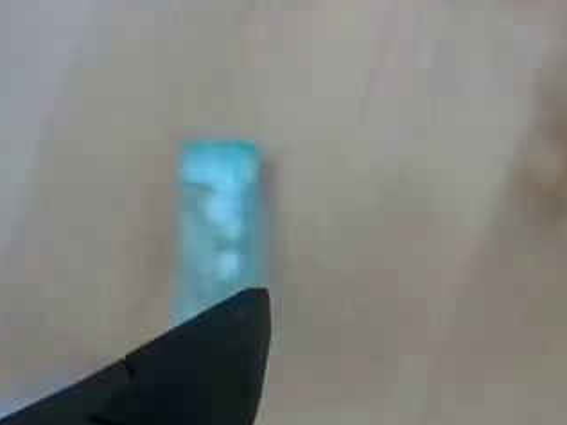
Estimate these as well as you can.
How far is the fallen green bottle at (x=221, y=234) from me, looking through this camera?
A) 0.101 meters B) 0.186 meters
B
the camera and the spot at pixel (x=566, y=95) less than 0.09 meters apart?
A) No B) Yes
A
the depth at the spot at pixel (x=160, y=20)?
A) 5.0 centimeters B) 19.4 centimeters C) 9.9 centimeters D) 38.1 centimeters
B
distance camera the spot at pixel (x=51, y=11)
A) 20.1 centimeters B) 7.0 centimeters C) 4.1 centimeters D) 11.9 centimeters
A
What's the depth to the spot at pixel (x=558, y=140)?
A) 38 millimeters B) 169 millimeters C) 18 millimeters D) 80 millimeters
B
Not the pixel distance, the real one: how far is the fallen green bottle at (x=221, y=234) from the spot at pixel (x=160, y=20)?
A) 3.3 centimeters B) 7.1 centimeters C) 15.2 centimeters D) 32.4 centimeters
B
